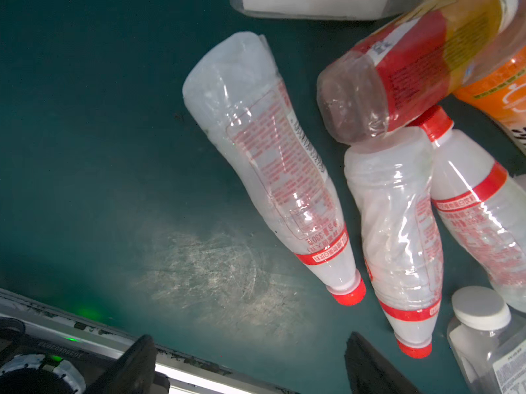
If a finger tracing straight across the picture must touch the red-capped white bottle at pixel [489, 214] before the red label at pixel [316, 259], does it start from the left or right?
=> right
Scanning the image from right to left, is the red-capped white bottle at pixel [489, 214] passed before the red label at pixel [316, 259]?
=> yes
